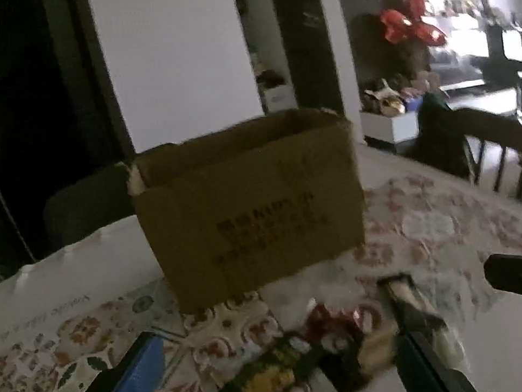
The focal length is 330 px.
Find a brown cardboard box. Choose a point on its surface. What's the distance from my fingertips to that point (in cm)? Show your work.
Where the fingertips would meet: pixel (280, 333), depth ≈ 13.1 cm
Brown cardboard box: pixel (240, 206), depth ≈ 31.0 cm
Forward = object depth - fingertip depth = 31.0 - 13.1 = 17.9 cm
Right of the fingertips ≈ -3.7 cm
Down from the fingertips ≈ -7.2 cm
Total distance = √(forward² + right² + down²) = √(17.9² + (-3.7)² + (-7.2)²) = 19.6 cm
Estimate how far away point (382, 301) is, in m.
0.307
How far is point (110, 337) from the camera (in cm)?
34.7
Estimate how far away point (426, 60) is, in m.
2.308
